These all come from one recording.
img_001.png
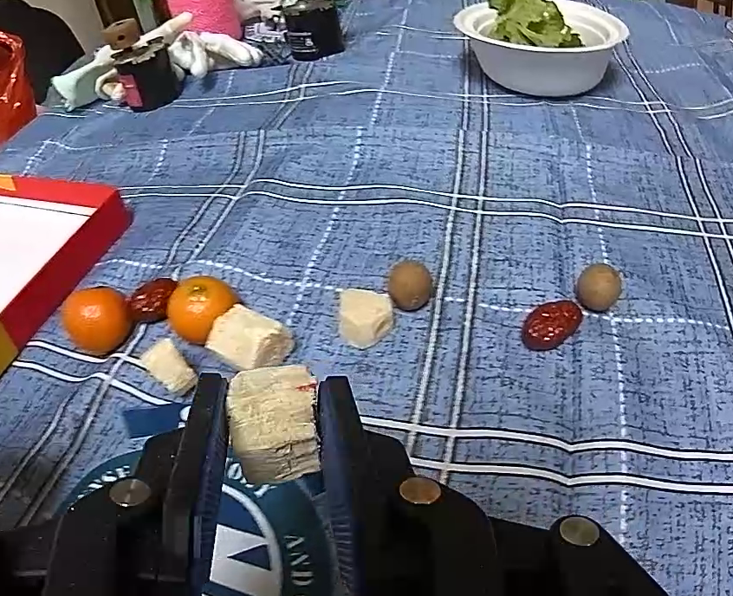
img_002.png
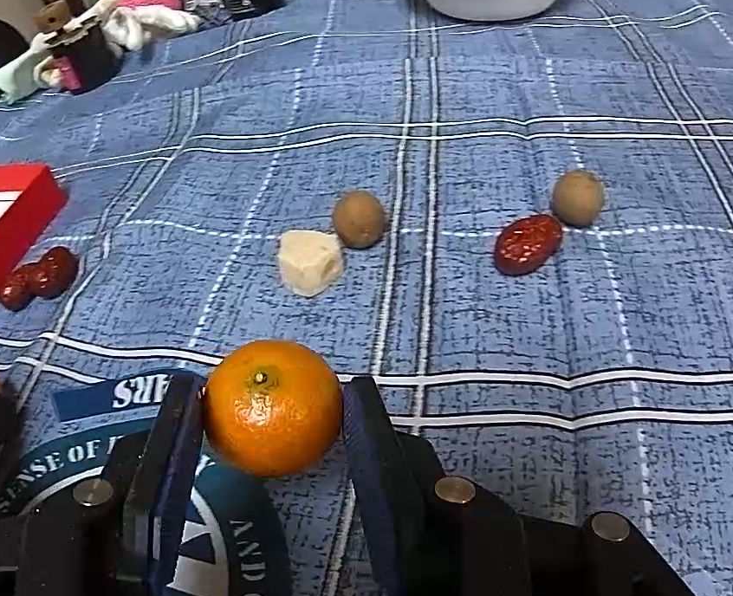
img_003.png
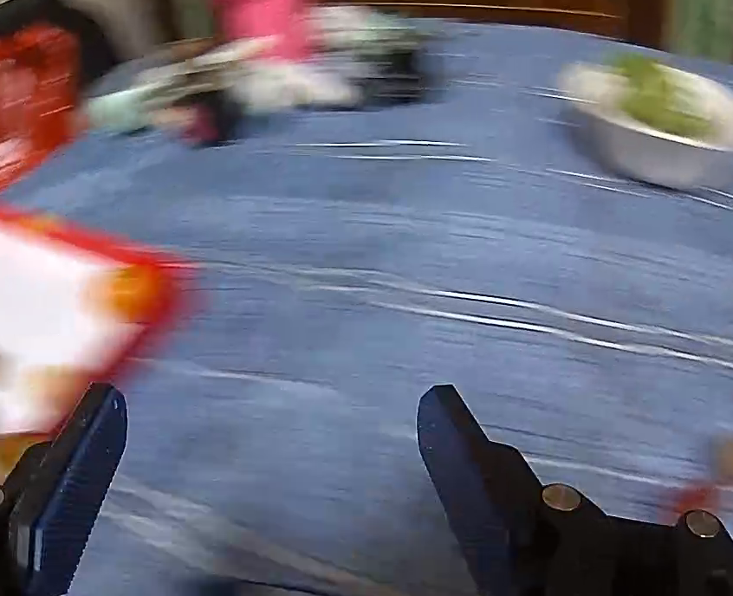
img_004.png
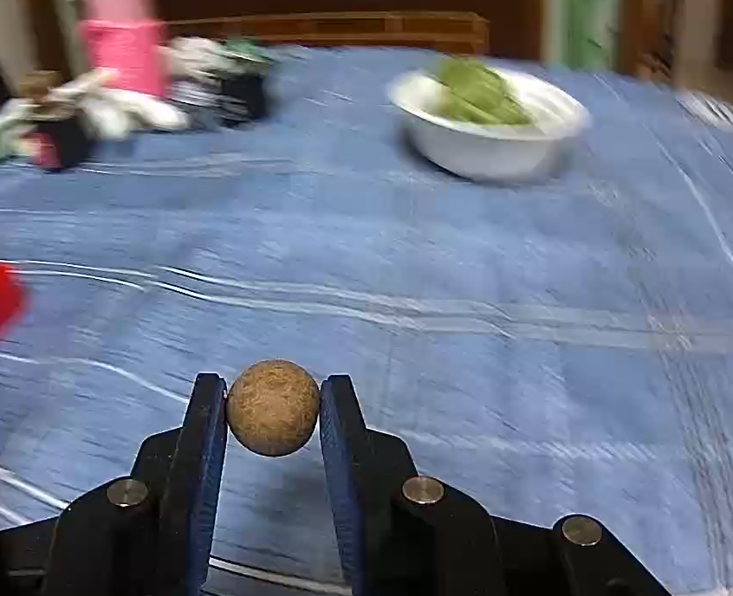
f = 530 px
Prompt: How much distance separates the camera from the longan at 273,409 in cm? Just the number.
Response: 11.2

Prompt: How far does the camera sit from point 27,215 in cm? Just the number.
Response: 34.4

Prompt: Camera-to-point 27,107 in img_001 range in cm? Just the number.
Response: 79.6

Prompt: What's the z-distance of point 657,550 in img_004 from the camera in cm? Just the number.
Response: 16.7

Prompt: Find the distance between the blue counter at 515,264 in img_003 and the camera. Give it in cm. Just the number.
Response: 28.6

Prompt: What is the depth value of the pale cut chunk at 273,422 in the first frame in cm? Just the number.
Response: 11.3

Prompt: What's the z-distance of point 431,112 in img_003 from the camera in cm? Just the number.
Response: 42.7

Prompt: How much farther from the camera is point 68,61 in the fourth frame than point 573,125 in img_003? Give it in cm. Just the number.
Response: 105.3

